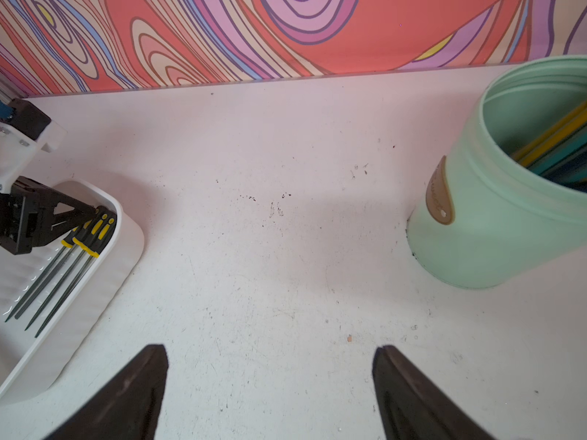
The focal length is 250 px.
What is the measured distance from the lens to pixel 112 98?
1.614ft

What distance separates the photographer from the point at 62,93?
573mm

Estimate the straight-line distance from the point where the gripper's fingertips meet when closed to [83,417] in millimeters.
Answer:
59

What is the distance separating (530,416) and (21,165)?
0.535 metres

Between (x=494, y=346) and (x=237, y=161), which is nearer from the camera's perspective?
(x=494, y=346)

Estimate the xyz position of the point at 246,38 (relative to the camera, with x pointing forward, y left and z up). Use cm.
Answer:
(43.6, 8.5, 30.4)

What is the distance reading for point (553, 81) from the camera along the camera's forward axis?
18.0 cm

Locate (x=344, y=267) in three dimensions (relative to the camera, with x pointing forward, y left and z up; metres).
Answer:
(0.294, -0.058, -0.051)

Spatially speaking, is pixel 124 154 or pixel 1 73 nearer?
pixel 124 154

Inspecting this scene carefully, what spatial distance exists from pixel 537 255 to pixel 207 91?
0.509 metres

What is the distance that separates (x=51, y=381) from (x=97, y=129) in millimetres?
405

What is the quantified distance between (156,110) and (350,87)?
14.24 inches

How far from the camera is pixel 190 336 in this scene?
0.907 ft

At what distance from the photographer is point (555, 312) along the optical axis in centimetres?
25.7

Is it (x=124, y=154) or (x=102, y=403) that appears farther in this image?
(x=124, y=154)

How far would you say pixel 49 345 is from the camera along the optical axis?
0.798 feet

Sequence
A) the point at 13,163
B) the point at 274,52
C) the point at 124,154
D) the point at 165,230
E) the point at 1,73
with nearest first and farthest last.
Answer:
the point at 13,163 → the point at 165,230 → the point at 124,154 → the point at 274,52 → the point at 1,73

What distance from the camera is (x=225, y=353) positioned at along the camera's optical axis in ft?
0.872

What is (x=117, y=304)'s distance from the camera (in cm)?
30.0

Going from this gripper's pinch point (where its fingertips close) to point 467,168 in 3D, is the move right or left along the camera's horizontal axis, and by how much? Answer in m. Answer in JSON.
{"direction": "right", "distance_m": 0.121}

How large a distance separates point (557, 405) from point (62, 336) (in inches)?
18.92

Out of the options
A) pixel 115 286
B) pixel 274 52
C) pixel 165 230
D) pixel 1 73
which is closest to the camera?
pixel 115 286

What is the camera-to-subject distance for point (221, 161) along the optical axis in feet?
1.267

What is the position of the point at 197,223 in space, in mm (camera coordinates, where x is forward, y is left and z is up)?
(340, 137, -4)

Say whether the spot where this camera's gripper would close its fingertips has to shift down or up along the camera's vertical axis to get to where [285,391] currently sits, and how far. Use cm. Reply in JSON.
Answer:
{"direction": "down", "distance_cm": 10.9}

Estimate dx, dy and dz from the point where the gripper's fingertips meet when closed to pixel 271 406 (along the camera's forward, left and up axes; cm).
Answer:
(14.7, 1.6, -12.1)

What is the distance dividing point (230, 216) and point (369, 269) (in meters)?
0.191
